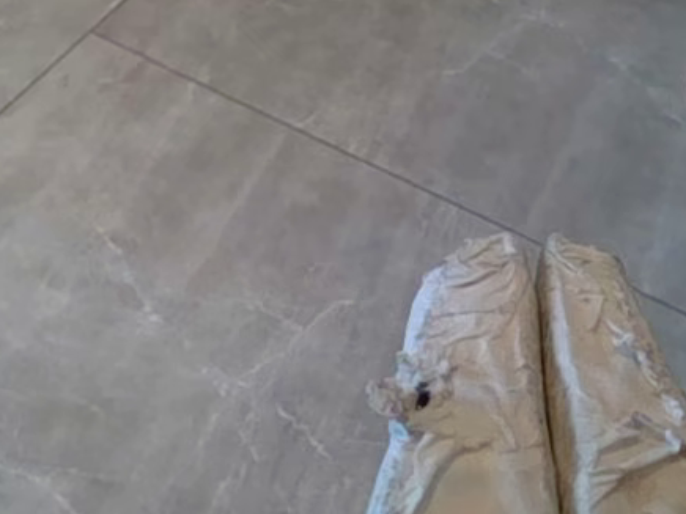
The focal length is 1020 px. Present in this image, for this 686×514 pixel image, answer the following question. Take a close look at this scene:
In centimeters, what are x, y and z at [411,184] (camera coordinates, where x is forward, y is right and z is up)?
(98.2, 6.5, 6.8)

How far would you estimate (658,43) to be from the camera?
106.1 cm

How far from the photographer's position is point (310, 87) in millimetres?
1068

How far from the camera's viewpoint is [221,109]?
1.06 meters

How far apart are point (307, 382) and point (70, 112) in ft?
1.36

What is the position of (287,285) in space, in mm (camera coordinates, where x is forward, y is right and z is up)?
(929, -51, -27)

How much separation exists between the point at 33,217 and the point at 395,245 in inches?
13.77

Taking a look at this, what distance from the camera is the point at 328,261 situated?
3.084 ft

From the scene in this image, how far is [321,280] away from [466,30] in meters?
0.35

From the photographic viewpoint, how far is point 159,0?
3.829 feet

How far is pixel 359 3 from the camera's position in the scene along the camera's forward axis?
1.13m

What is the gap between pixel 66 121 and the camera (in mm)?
1074

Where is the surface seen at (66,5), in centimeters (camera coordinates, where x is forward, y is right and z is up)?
(117.8, -30.5, 27.6)

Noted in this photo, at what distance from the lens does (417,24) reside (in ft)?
3.64

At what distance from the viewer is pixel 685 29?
1070 millimetres
